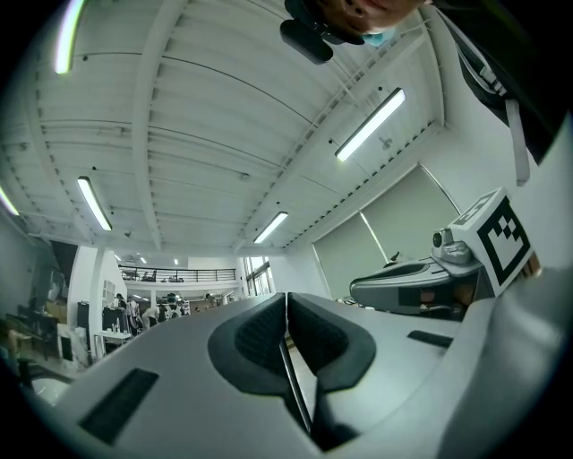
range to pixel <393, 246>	2.8 meters
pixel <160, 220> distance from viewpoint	2.2 meters
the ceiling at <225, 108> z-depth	1.2 meters
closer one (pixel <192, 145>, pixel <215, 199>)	pixel <192, 145>
